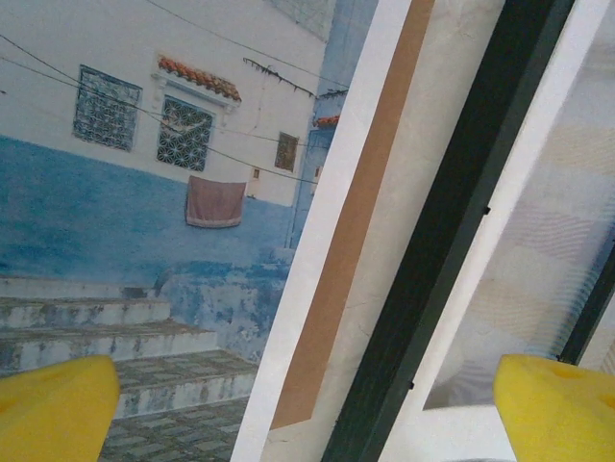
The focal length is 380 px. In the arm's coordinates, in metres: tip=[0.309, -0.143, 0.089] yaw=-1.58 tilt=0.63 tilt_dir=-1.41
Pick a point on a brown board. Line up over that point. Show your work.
Brown board: at (356, 221)
Where the gripper would land: (199, 274)
Gap right in the image: about 0.079 m
Gap up in the image: about 0.006 m
Image right, in the arm's axes = (cos(yaw), sin(yaw)) = (cos(-1.58), sin(-1.58)) = (-0.009, -1.000)
Image up, in the arm's axes = (-sin(yaw), cos(yaw)) = (1.000, -0.009)
Move = gap right * image right + gap up * image up = 0.079 * (-0.009, -1.000) + 0.006 * (1.000, -0.009) = (0.005, -0.079) m
Target = tip + move = (0.309, -0.143) + (0.005, -0.079) = (0.314, -0.222) m
Distance to move = sqrt(0.005^2 + (-0.079)^2) = 0.079 m
Lined up before the move (within 0.02 m)? 0.079 >= 0.02, so no
